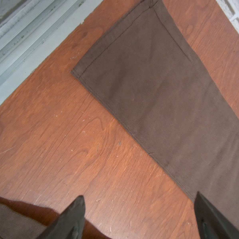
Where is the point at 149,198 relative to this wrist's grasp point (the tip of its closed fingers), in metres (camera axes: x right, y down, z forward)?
(0.041, 0.079, 0.141)

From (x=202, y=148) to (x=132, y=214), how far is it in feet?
0.608

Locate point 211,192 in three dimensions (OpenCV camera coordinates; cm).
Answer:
(20.2, 15.0, 26.2)

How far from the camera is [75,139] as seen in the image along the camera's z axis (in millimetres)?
215

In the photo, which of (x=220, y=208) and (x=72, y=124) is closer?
(x=72, y=124)

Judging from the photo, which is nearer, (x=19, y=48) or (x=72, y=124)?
(x=72, y=124)

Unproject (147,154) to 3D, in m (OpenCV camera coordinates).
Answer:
(0.052, 0.060, 0.237)

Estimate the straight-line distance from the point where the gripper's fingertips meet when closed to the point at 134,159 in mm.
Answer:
141

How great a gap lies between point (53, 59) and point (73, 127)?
9.8 cm

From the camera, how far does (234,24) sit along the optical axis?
1.016 ft

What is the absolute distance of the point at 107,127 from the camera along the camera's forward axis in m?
0.226

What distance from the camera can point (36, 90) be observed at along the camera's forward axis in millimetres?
210

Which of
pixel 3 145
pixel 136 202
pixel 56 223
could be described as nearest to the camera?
pixel 56 223

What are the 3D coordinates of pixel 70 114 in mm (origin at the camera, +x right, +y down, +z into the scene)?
(-71, -6, 216)

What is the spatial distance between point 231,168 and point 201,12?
1.143ft

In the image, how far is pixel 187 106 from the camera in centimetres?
26.3

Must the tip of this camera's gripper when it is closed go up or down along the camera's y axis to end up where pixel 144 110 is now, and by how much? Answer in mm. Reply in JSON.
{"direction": "up", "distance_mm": 69}

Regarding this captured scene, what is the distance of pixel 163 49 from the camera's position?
0.259 meters

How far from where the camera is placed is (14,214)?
0.190m

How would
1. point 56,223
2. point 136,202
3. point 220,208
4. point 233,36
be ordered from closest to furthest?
point 56,223 < point 136,202 < point 220,208 < point 233,36

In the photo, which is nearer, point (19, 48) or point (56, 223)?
point (56, 223)

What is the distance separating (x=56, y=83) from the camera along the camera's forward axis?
216 mm

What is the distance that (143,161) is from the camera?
0.234 metres

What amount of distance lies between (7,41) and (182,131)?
1.083 feet

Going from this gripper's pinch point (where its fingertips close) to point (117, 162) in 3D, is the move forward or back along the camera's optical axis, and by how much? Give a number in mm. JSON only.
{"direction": "forward", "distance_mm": 134}

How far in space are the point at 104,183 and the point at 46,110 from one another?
5.30 inches

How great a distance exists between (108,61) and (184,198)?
279mm
